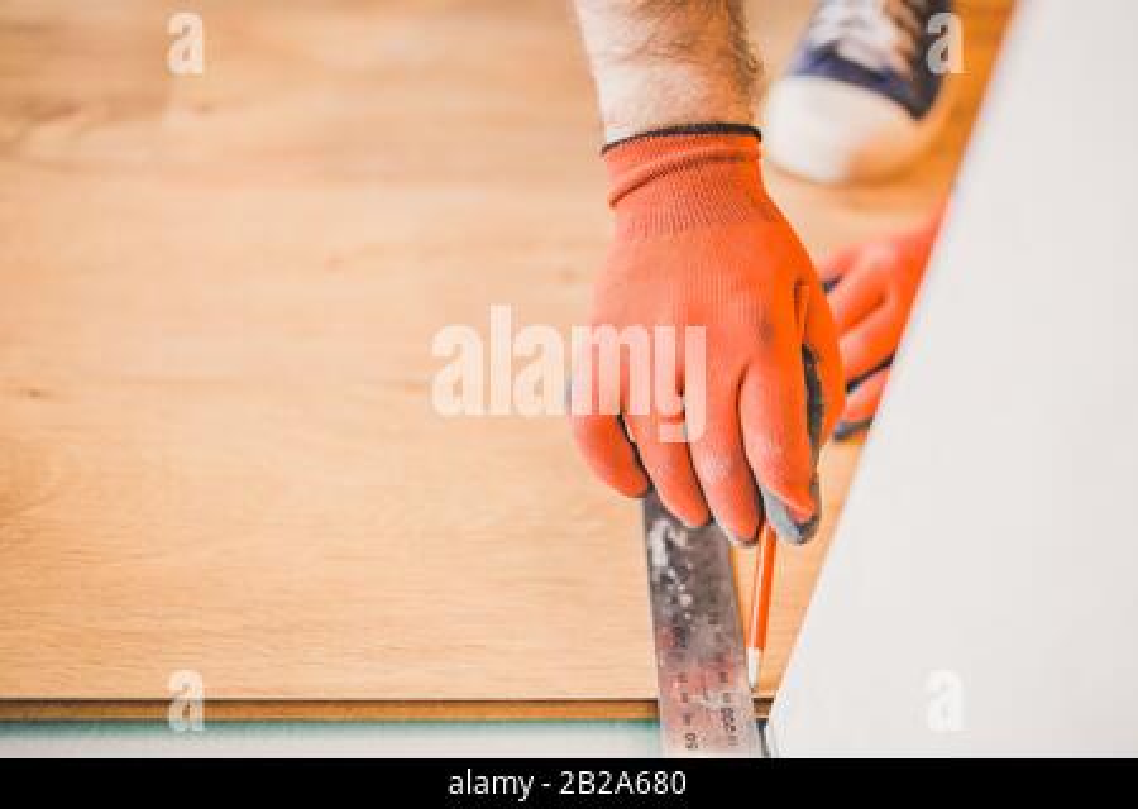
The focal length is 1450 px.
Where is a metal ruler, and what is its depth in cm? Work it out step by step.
Pixel: (696, 640)
Endpoints: (653, 494), (716, 754)
Size in pixels = √((716 − 653)² + (754 − 494)²) = 268 px
Real size ≈ 12.1 cm
Depth = focal length × real size ÷ size in pixels = 1450 × 12.1 ÷ 268 = 65.5 cm
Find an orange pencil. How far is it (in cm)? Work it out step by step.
Pixel: (767, 565)
Endpoints: (752, 686), (802, 286)
Size in pixels = √((802 − 752)² + (686 − 286)²) = 403 px
Real size ≈ 18.2 cm
Depth = focal length × real size ÷ size in pixels = 1450 × 18.2 ÷ 403 = 65.5 cm
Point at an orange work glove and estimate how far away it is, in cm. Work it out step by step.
Pixel: (744, 327)
Endpoints: (684, 130), (739, 539)
Size in pixels = √((739 − 684)² + (539 − 130)²) = 413 px
Real size ≈ 17.7 cm
Depth = focal length × real size ÷ size in pixels = 1450 × 17.7 ÷ 413 = 62.1 cm
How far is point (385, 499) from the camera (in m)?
0.705
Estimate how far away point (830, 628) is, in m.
0.579
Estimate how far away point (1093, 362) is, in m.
0.446
